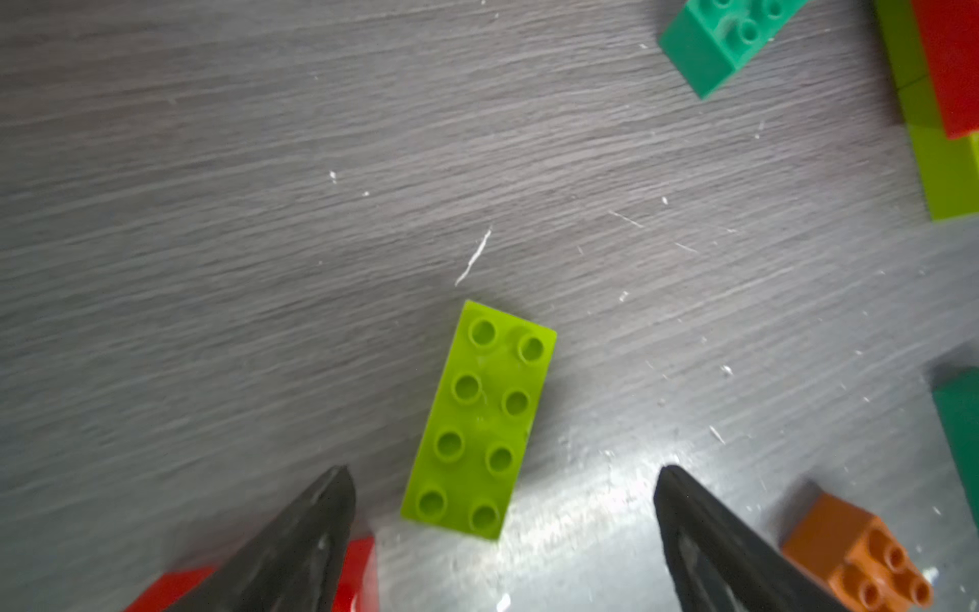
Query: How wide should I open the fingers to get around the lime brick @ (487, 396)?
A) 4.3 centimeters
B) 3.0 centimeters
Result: B)
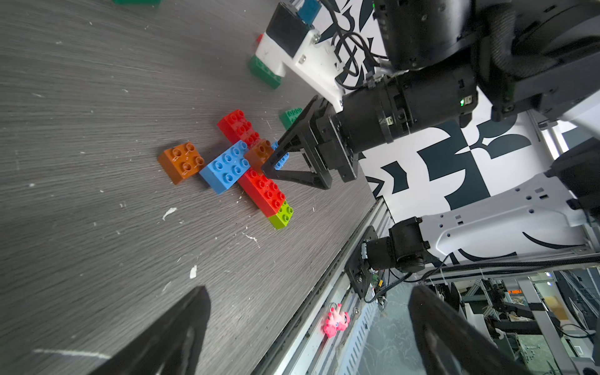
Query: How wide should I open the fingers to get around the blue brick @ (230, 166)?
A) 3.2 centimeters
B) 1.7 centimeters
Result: A)
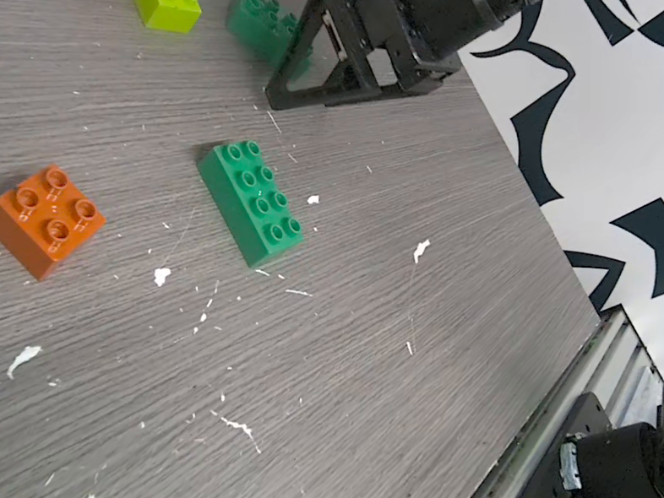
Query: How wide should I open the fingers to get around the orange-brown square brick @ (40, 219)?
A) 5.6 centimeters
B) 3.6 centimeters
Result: B)
